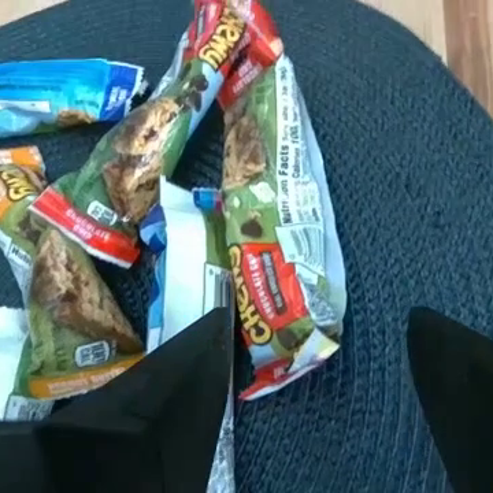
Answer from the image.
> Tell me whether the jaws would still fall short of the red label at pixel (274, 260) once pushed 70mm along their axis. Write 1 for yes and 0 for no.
0
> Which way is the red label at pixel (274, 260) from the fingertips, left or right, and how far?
1.1cm left
